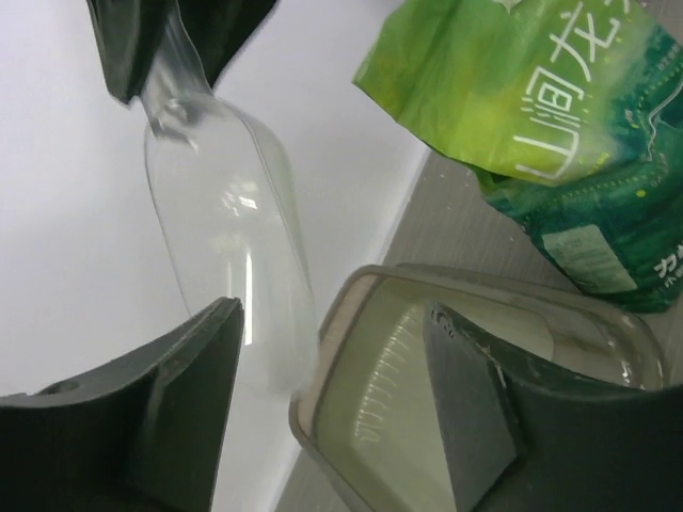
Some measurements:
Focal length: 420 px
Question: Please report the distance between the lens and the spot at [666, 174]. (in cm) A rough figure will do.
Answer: 27 centimeters

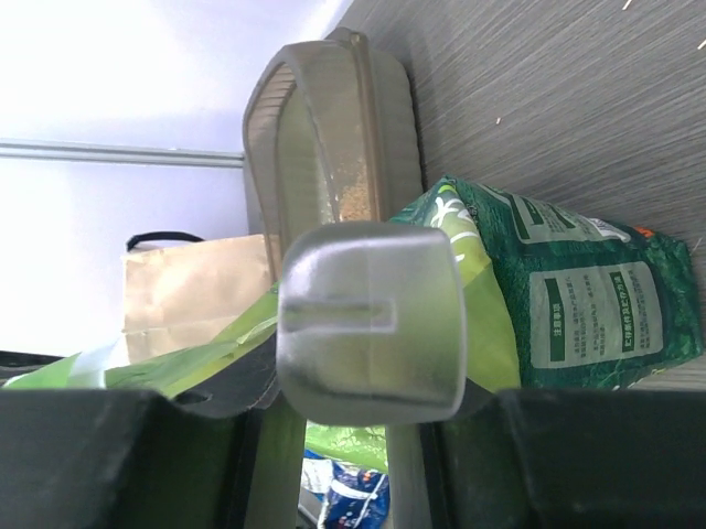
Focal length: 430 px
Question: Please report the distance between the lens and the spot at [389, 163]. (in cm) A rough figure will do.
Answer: 38 centimeters

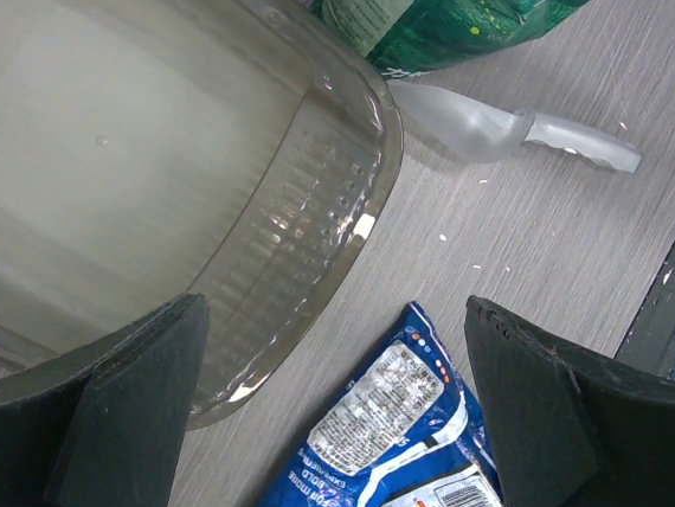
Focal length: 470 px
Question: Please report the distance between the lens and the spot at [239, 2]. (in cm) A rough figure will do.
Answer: 24 centimeters

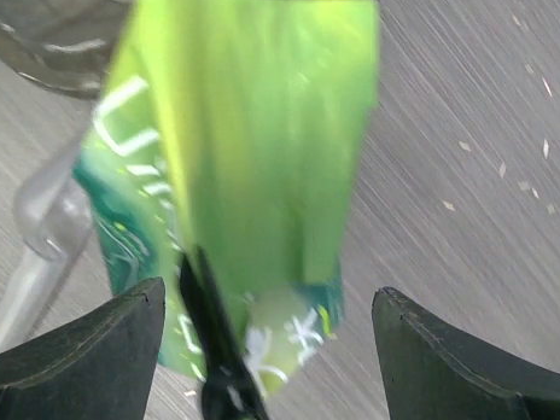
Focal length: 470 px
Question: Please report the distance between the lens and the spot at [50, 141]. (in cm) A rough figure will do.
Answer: 36 centimeters

